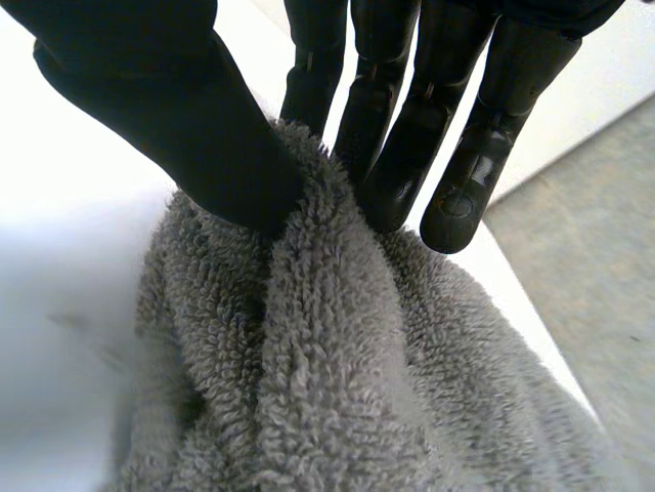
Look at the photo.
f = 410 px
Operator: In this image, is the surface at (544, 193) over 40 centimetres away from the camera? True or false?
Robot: true
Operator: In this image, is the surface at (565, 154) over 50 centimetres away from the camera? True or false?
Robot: true
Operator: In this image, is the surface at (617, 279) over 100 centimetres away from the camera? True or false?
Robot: false
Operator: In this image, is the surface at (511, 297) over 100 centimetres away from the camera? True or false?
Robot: false
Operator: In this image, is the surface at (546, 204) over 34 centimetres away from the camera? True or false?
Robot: true
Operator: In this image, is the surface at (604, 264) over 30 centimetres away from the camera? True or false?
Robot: true
